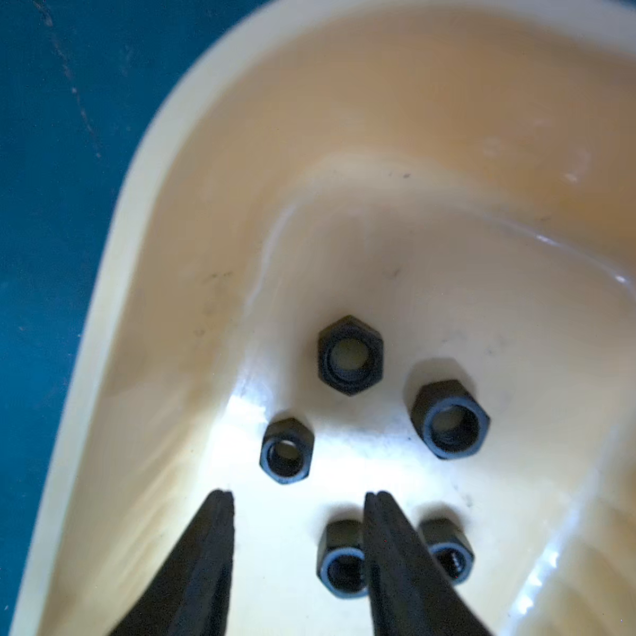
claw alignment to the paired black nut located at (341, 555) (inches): right: 0.8 / down: 1.6
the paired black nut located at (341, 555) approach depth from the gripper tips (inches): 0.6
